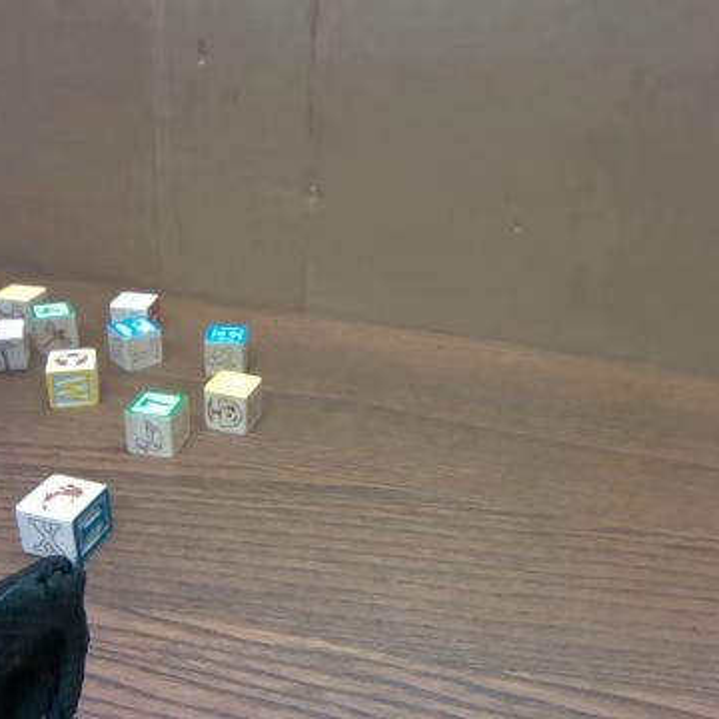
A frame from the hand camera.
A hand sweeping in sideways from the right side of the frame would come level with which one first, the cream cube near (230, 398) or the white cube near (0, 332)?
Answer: the cream cube
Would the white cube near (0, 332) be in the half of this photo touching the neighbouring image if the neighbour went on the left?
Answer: yes
